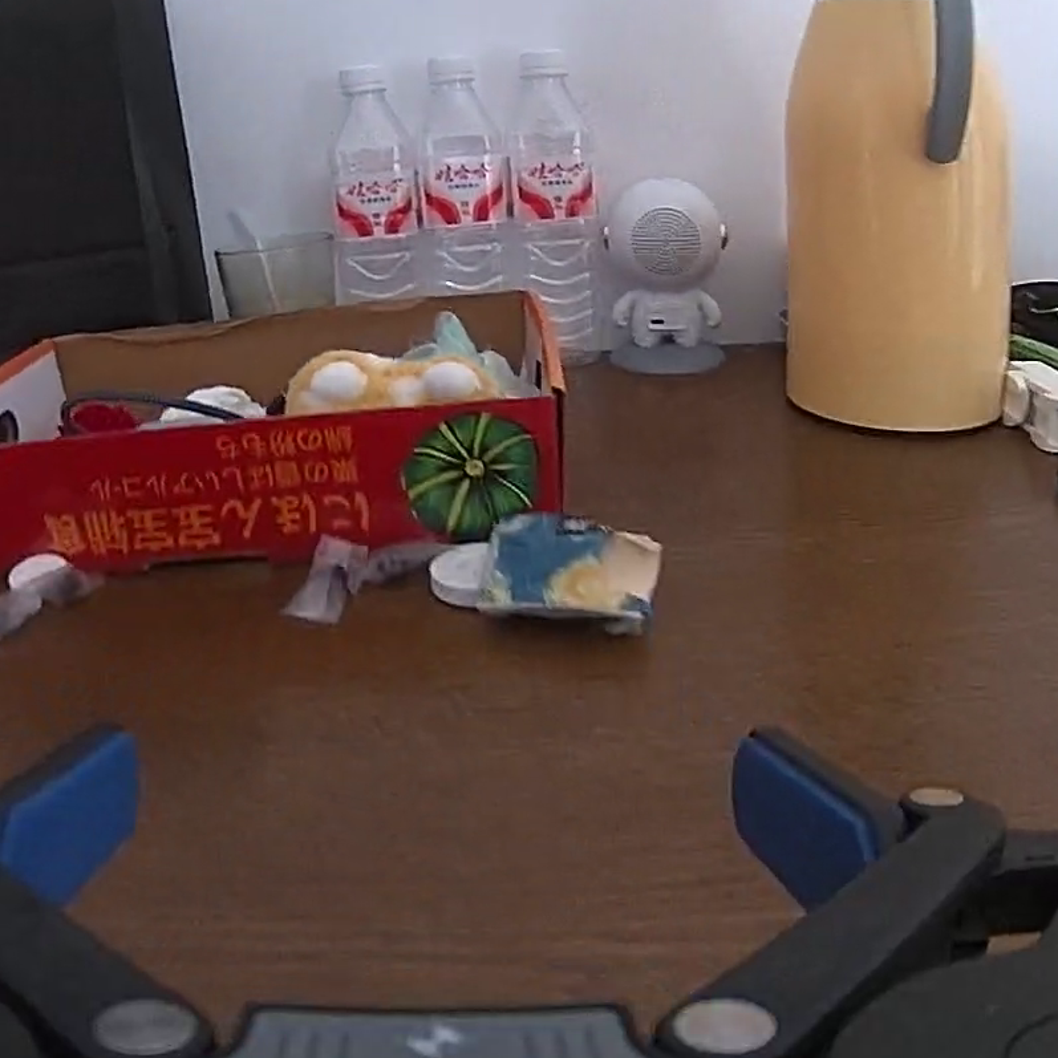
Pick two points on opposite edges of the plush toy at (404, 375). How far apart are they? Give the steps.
Physical size ≈ 9.0 cm
Edges: (290, 385), (484, 369)
Apparent size = √((484 − 290)² + (385 − 369)²) = 195 px
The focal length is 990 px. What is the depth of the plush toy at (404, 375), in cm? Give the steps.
Depth = focal length × physical size ÷ apparent size = 990 × 9.0 ÷ 195 = 45.7 cm
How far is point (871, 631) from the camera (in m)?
0.340
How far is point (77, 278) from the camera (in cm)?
62.5
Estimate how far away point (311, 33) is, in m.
0.659
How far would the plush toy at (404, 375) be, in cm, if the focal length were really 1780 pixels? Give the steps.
Depth = focal length × physical size ÷ apparent size = 1780 × 9.0 ÷ 195 = 82.2 cm
